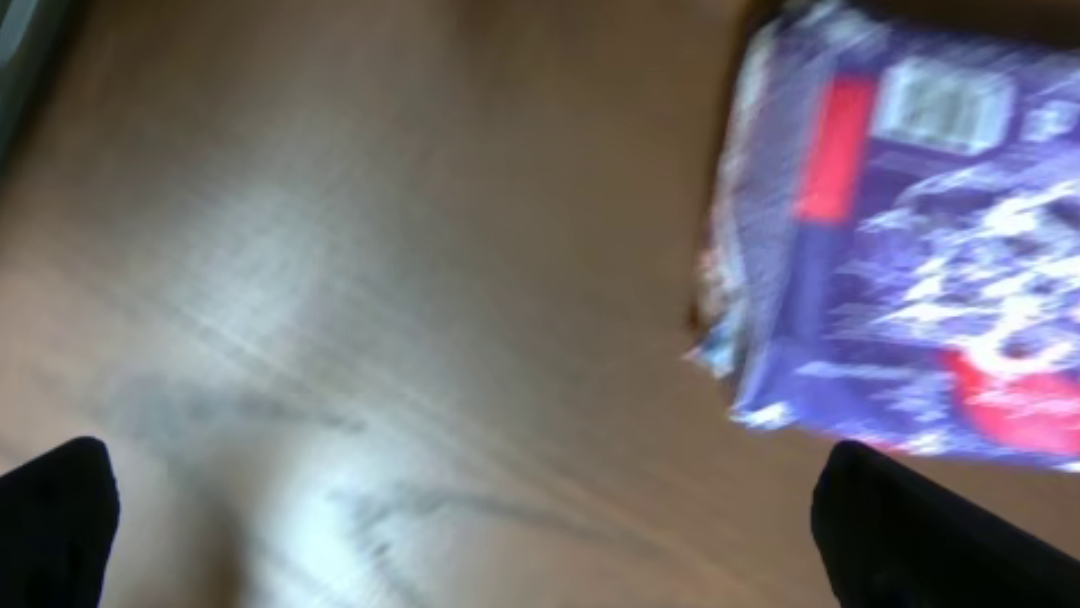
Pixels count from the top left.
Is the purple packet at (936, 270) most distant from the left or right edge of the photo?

left

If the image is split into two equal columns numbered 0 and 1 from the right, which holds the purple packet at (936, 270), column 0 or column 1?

column 0

